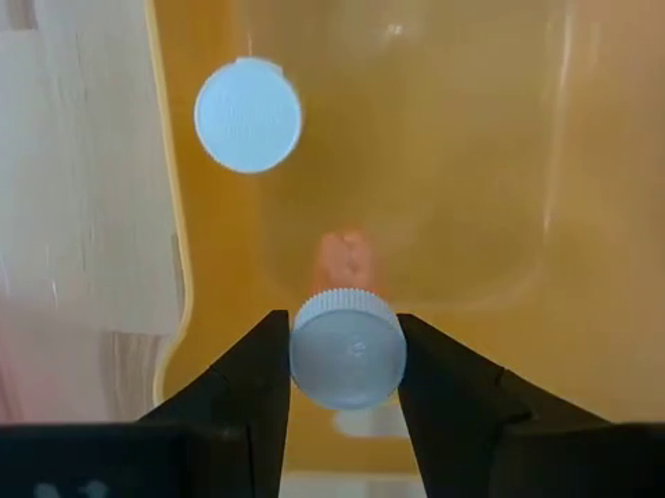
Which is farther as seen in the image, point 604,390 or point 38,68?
point 38,68

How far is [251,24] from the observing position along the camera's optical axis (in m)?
0.156

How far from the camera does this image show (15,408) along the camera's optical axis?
218 mm

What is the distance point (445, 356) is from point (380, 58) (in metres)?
0.116

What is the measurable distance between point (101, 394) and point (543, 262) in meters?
0.208

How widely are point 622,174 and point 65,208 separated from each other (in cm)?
20.3

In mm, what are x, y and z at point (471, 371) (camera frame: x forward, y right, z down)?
(76, 23, 20)

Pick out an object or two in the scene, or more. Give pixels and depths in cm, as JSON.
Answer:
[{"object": "small pink-bodied medicine bottle", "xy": [349, 345], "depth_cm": 9.2}]

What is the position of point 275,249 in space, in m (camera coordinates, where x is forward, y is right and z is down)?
(0.182, -0.024, 0.000)

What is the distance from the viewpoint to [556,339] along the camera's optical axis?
15.0 cm

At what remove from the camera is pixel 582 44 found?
149mm

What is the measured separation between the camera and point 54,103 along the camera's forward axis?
16.8cm

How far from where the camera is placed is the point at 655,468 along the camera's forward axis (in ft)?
0.125

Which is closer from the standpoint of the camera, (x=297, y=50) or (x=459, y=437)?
(x=459, y=437)

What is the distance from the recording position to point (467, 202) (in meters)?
0.174

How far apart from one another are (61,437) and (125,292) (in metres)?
0.176

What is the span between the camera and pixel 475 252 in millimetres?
179

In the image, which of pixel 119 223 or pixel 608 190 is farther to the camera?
pixel 119 223
